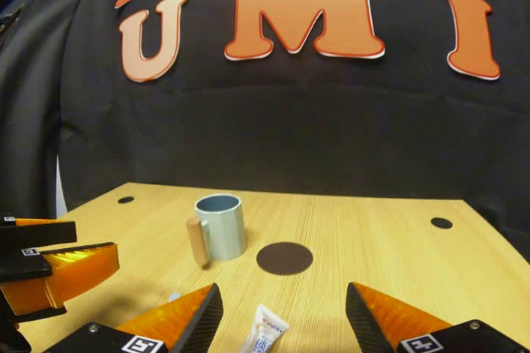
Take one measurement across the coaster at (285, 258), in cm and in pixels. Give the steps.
Physical size ≈ 8.5 cm
Edge pixels: (256, 258), (312, 258)
Apparent size = 312 − 256 = 56 px
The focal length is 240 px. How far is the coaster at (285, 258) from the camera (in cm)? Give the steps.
Distance from the camera = focal length × physical size / apparent size = 240 × 8.5 / 56 = 36.4 cm
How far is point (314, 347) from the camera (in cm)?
19.7
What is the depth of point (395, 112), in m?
0.447
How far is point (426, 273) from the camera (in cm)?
28.6
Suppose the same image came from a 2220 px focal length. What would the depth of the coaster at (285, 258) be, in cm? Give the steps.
Distance from the camera = focal length × physical size / apparent size = 2220 × 8.5 / 56 = 337.0 cm
